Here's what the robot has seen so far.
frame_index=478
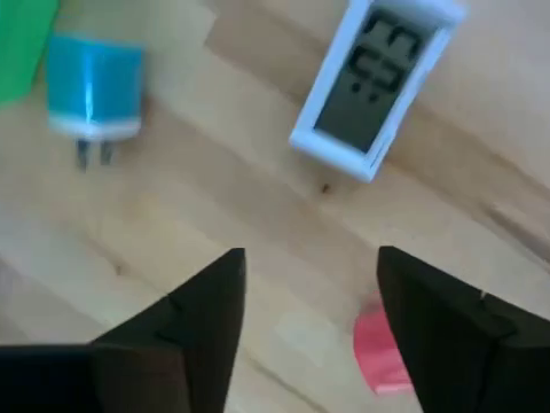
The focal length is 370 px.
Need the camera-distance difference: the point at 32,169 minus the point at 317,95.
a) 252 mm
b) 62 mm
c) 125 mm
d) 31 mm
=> b
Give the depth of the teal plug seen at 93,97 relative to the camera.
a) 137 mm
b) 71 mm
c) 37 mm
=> a
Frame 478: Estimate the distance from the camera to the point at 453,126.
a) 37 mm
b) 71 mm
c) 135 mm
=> c
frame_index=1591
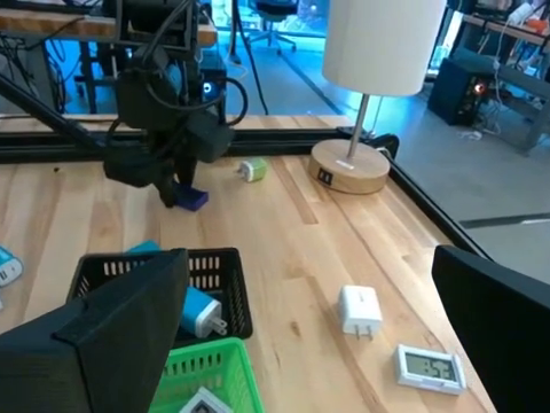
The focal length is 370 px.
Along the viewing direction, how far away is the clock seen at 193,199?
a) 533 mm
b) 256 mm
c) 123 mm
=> a
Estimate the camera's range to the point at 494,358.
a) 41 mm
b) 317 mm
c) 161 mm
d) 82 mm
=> d
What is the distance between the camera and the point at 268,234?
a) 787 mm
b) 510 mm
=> b
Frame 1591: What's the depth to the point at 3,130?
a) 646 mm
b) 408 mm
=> a
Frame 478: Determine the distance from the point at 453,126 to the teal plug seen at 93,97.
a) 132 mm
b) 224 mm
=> a
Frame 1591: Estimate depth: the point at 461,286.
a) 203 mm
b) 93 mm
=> b
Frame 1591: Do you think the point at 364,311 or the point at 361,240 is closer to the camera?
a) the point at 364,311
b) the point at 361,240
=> a
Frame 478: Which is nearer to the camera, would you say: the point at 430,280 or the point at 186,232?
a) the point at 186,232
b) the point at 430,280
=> b
